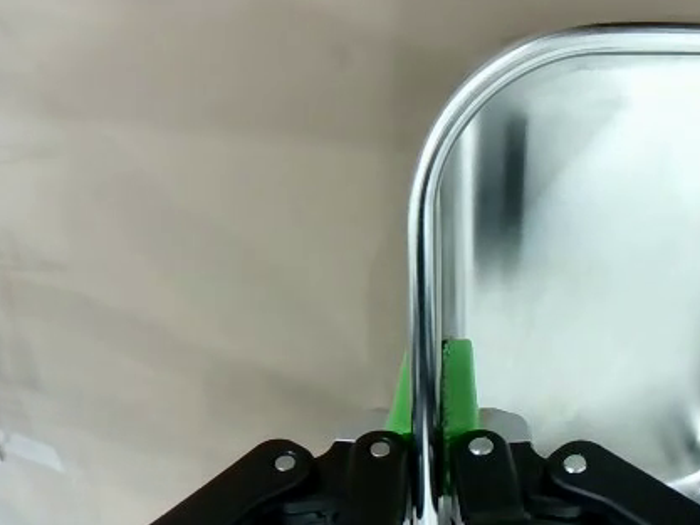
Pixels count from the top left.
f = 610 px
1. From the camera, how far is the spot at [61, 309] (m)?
0.198
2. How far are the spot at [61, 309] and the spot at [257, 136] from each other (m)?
0.101
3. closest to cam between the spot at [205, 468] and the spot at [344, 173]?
spot at [344, 173]
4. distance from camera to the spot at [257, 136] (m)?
0.158
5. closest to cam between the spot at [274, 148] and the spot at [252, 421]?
spot at [274, 148]
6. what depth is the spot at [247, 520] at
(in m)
0.094
